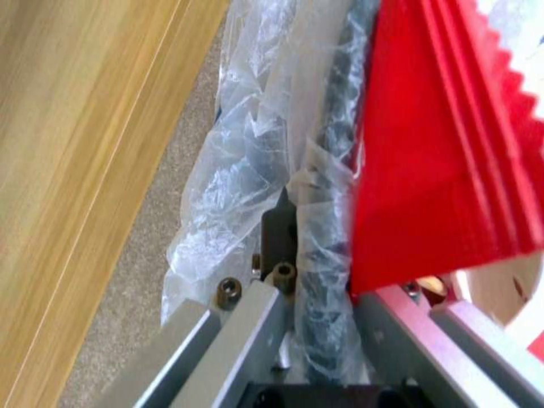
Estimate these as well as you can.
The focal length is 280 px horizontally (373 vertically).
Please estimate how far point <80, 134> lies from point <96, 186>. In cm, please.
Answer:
roughly 5.2 centimetres
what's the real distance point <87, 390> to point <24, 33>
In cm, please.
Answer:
roughly 37.5 centimetres
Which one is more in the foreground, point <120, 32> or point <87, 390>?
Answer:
point <120, 32>
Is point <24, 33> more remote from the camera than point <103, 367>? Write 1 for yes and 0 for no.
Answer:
0
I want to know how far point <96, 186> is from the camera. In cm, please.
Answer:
roughly 32.3 centimetres
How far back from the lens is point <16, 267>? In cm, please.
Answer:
roughly 32.2 centimetres
